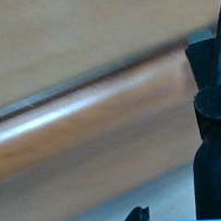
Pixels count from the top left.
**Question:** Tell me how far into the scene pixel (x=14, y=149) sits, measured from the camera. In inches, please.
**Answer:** 6.3 in

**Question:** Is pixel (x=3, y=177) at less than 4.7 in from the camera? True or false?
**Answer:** false

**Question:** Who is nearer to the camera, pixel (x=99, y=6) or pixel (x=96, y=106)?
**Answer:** pixel (x=96, y=106)

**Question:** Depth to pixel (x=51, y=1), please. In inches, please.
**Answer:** 8.0 in

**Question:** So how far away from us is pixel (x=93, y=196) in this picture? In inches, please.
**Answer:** 8.4 in

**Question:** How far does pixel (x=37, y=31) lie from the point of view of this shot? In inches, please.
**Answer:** 7.6 in

